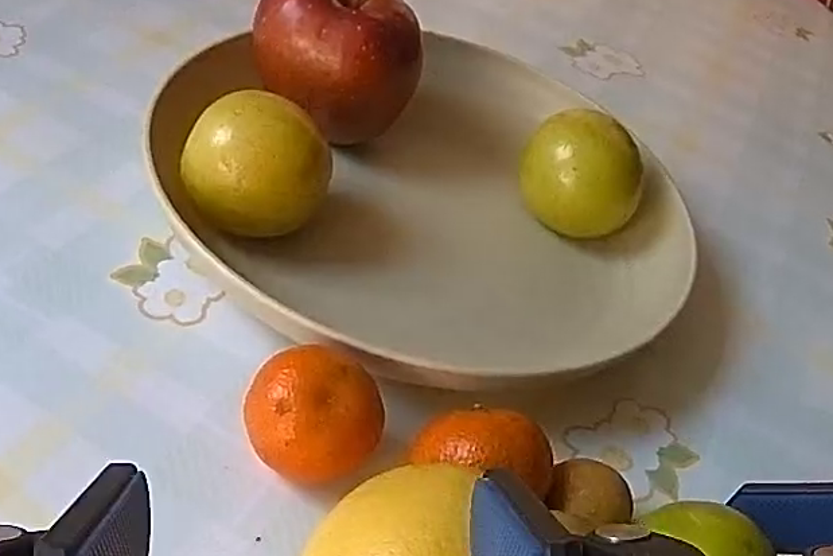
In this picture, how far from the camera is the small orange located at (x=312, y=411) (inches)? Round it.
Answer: 10 inches
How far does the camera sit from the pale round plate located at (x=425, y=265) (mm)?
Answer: 338 millimeters
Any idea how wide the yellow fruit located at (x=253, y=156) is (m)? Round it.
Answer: 0.05 meters
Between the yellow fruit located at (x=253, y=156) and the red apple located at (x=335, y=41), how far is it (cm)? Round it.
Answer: 7 centimeters
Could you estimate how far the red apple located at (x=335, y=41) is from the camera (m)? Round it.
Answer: 0.35 meters
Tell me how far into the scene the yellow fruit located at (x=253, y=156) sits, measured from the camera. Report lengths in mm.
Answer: 306 millimeters
